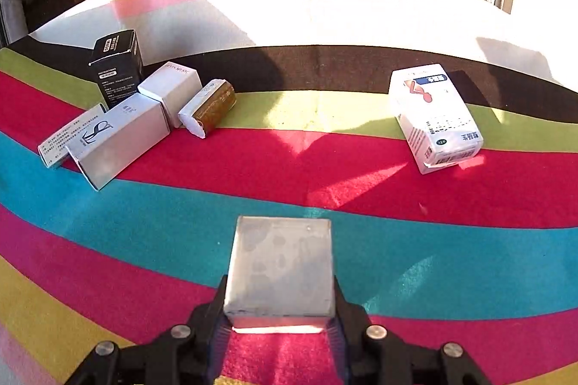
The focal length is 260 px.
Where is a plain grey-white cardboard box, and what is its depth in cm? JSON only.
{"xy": [282, 266], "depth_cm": 10.1}
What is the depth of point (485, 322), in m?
0.10
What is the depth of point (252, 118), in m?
0.20
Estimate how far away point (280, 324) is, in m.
0.10
